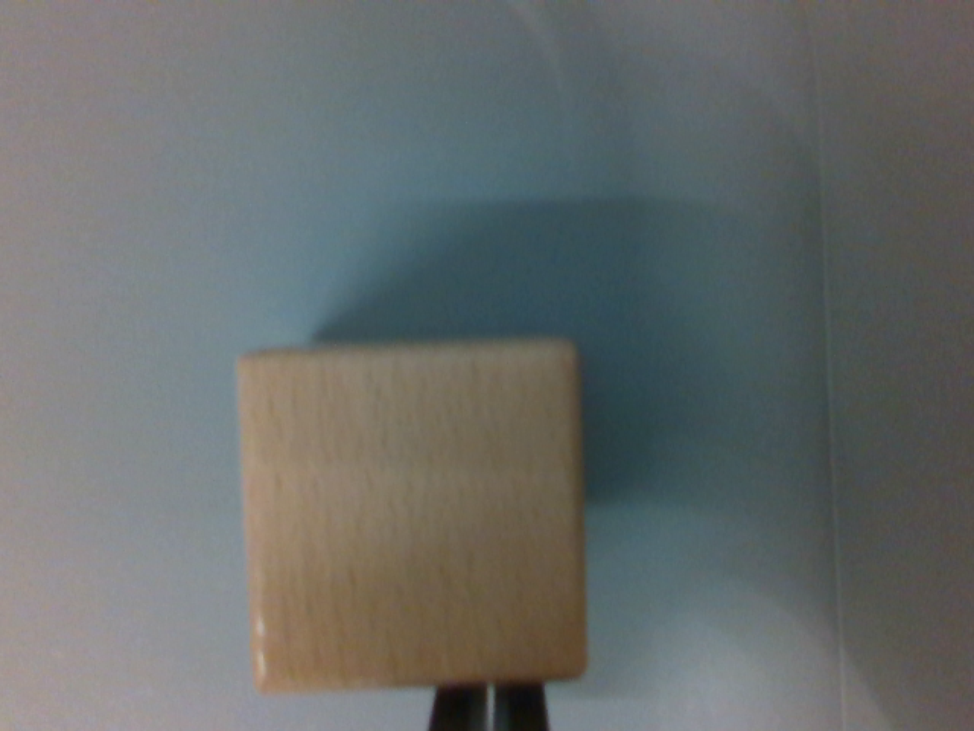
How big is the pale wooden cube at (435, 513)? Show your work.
Real size: about 4.3 cm
Endpoints: (245, 521), (582, 508)
Size in the image = sqrt((582 - 245)^2 + (521 - 508)^2) = 337 px
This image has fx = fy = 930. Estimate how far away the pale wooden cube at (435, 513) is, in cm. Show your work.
Distance = focal length * real size / size in the image = 930 * 4.3 / 337 = 11.9 cm
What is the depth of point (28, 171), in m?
0.16
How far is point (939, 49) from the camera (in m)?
0.16
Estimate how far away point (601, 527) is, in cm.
16.2
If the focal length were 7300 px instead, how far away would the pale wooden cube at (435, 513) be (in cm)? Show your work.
Distance = focal length * real size / size in the image = 7300 * 4.3 / 337 = 93.1 cm
